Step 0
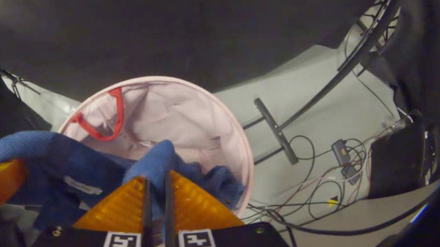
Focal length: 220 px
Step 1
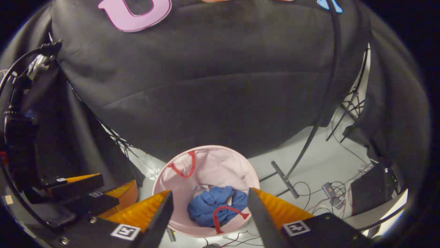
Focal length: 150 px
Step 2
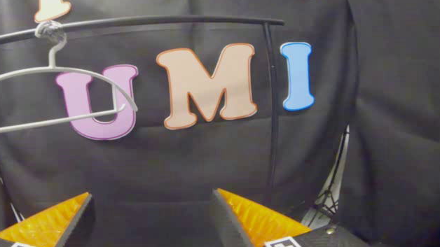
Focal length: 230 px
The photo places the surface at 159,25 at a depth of 67.7 cm.
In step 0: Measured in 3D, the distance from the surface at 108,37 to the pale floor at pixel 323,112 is 94.1 cm.
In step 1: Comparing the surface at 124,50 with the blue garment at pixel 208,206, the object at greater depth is the blue garment at pixel 208,206.
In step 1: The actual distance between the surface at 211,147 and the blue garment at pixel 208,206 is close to 34.8 cm.
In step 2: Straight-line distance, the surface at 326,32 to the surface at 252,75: 46.2 cm.
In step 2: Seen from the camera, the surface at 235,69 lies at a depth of 77.4 cm.
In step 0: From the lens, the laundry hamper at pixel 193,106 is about 43.2 cm away.
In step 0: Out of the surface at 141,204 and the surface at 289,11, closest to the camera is the surface at 141,204.
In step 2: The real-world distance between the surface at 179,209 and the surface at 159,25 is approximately 78.8 cm.
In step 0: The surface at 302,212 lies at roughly 81.0 cm from the camera.
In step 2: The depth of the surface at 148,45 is 68.0 cm.
